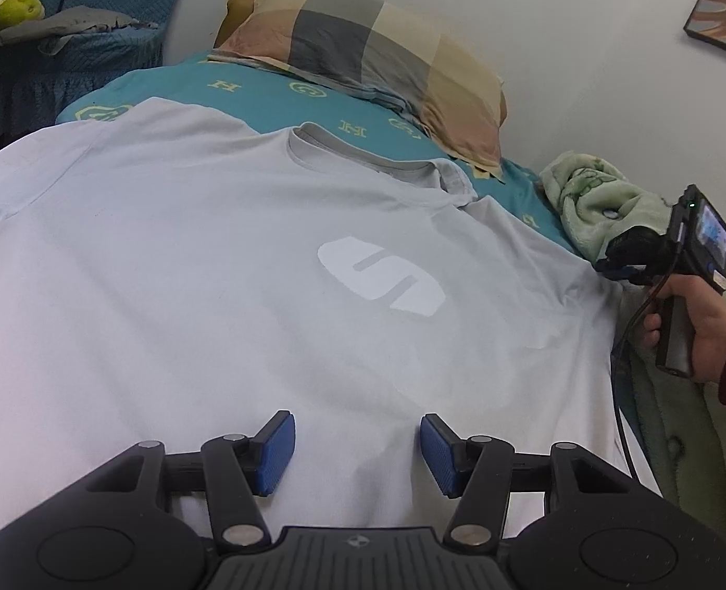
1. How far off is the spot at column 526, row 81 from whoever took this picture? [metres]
About 1.077 metres.
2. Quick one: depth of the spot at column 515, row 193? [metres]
Approximately 0.774 metres.
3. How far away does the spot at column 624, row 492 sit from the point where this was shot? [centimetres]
6.6 centimetres, roughly.
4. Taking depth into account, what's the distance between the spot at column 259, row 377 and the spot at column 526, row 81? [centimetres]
About 132.2 centimetres.
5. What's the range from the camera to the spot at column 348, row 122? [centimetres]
I'd estimate 57.9 centimetres.
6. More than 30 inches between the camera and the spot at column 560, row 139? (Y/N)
Y
